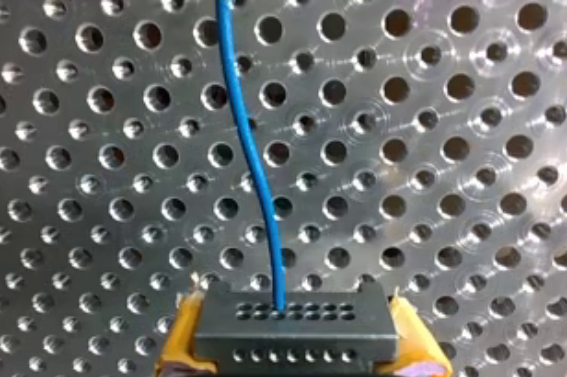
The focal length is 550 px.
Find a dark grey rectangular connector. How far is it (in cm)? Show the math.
Position in the image: (332, 333)
Edge pixels: (197, 328), (394, 328)
Size in the image = 394 − 197 = 197 px
Physical size ≈ 4.1 cm
Distance = focal length × physical size ÷ size in the image = 550 × 4.1 ÷ 197 = 11.4 cm
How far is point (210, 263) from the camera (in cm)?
21.3
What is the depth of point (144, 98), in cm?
19.0
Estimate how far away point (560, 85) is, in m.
0.18
